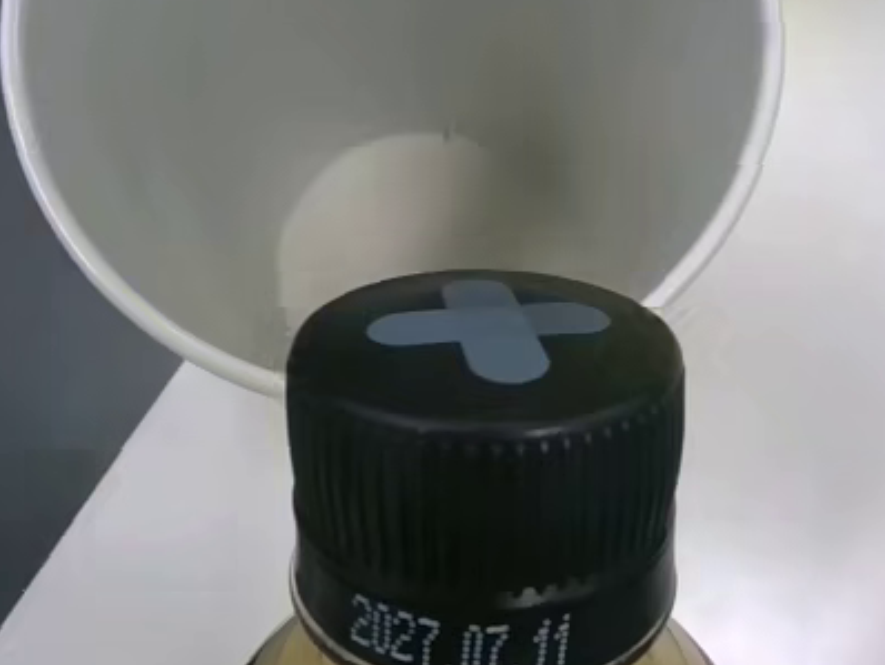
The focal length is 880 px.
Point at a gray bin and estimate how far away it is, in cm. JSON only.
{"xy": [399, 27], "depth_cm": 38.8}
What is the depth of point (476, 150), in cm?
46.0
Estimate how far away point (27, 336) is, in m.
0.456
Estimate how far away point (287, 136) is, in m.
0.409
